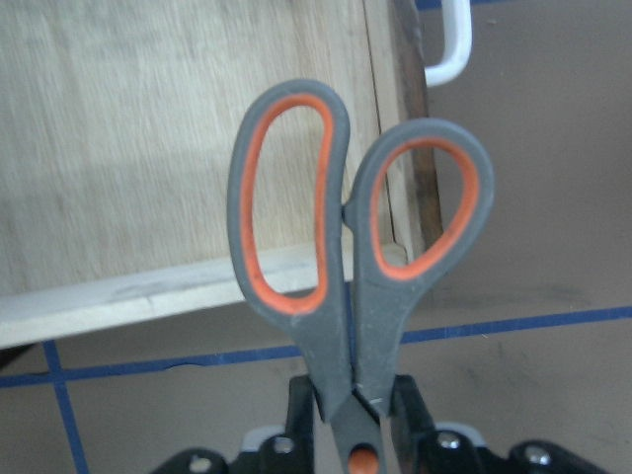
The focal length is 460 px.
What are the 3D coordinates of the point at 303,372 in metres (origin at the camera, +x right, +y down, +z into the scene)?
(-0.011, 0.108, 0.369)

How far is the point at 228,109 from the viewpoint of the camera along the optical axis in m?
0.222

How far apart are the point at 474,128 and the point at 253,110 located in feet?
0.793

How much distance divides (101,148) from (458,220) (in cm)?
16.8

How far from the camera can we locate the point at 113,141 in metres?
0.218

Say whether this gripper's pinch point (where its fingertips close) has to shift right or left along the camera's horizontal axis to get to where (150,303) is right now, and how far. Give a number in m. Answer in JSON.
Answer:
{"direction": "left", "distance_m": 0.080}

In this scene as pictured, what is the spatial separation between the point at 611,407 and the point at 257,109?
0.399m

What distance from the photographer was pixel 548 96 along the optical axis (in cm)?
32.9

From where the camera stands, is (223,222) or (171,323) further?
(171,323)

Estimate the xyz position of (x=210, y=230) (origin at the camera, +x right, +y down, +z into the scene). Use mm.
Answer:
(-53, -4, 231)

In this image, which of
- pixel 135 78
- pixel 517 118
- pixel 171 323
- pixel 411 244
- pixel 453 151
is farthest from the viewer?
pixel 171 323

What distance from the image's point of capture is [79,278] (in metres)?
0.227

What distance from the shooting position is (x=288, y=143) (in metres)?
0.229

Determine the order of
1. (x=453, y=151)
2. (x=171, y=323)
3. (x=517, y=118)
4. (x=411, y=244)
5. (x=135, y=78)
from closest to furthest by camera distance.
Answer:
(x=453, y=151)
(x=411, y=244)
(x=135, y=78)
(x=517, y=118)
(x=171, y=323)

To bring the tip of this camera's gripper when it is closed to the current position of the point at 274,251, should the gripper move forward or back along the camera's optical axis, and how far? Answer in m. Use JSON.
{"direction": "forward", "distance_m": 0.070}

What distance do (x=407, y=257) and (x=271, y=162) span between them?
84mm

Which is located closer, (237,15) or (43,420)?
(237,15)

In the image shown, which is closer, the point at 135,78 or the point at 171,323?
the point at 135,78

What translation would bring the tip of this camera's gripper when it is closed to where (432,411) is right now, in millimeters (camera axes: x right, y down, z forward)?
(83, 85, 219)

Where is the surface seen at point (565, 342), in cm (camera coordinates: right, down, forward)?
(19.9, 8.3, 36.7)

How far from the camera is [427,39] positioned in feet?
1.057

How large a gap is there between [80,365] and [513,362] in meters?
0.350

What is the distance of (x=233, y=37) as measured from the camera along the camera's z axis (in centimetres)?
21.7

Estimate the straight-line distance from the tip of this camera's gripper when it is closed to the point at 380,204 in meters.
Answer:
0.086

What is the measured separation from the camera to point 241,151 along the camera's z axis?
13.9 centimetres

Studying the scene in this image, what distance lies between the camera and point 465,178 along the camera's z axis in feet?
0.473

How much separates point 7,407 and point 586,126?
1.661ft
